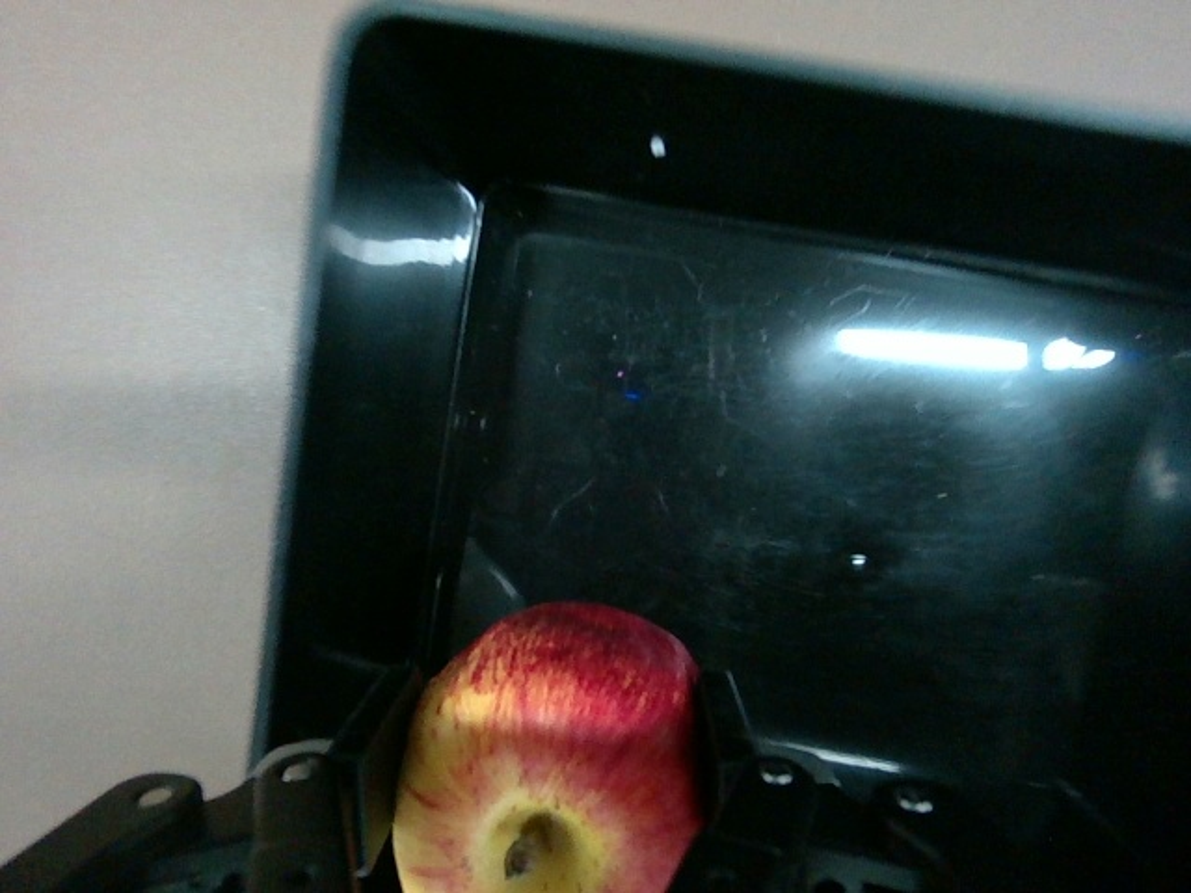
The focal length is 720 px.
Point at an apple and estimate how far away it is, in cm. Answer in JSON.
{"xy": [551, 773], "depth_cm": 12.6}
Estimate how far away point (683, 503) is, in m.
0.251
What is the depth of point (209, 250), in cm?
25.4
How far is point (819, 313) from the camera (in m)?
0.241
